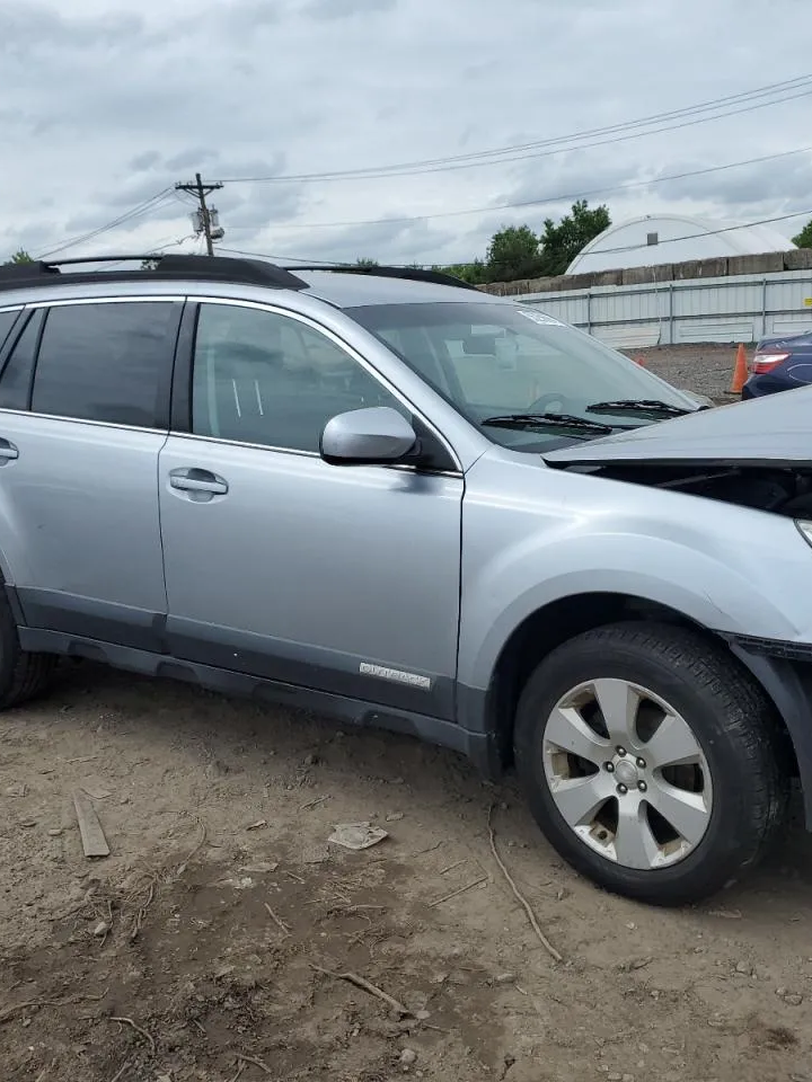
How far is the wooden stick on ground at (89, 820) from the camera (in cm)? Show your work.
Opposite edges: (84, 791), (98, 858)
True size ~ 22.7 cm
Size in pixels = sqrt((98 - 84)**2 + (858 - 791)**2) = 68 px
Focal length ~ 1140 px
Distance = focal length * true size / size in pixels = 1140 * 22.7 / 68 = 380.6 cm
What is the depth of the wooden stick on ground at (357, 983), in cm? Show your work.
Opposite edges: (314, 964), (408, 1016)
True size ~ 26.9 cm
Size in pixels = sqrt((408 - 314)**2 + (1016 - 964)**2) = 107 px
Distance = focal length * true size / size in pixels = 1140 * 26.9 / 107 = 286.6 cm
